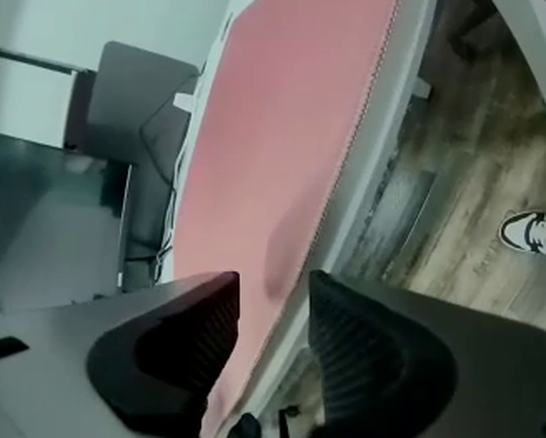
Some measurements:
Operator: How far back from the lens is the surface at <59, 175>?
A. 69 centimetres
B. 43 centimetres
Robot: B
Operator: How much distance separates the camera from the surface at <495, 82>?
A. 102 centimetres
B. 329 centimetres
C. 56 centimetres
D. 183 centimetres
Robot: C
Operator: what depth is the surface at <57, 243> at
A. 95 centimetres
B. 50 centimetres
Robot: B
Operator: Estimate the true distance between the surface at <473, 147> and the surface at <59, 175>.
A. 288 centimetres
B. 110 centimetres
C. 178 centimetres
Robot: B
Operator: How far into the scene is the surface at <443, 139>, counting from the camera?
A. 74 centimetres
B. 119 centimetres
Robot: A
Operator: Give me the direct distance from the surface at <147, 220> to the surface at <57, 243>.
A. 9 centimetres
B. 24 centimetres
C. 15 centimetres
Robot: B
Operator: Looking at this photo, what's the depth of the surface at <473, 147>?
A. 31 centimetres
B. 65 centimetres
Robot: B
Operator: how far away is the surface at <147, 220> from the camera in this shot
A. 8 centimetres
B. 69 centimetres
C. 16 centimetres
D. 33 centimetres
Robot: B
